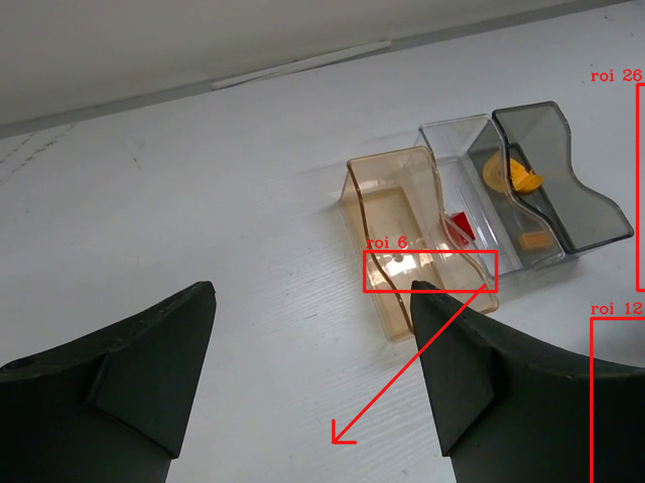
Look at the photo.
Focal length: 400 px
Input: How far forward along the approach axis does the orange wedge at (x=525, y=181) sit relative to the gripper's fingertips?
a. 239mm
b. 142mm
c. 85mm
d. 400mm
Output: a
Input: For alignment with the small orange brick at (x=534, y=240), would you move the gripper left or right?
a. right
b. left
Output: a
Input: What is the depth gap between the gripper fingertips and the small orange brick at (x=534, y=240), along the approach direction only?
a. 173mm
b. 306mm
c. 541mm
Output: a
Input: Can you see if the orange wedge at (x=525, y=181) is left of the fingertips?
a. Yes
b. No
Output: b
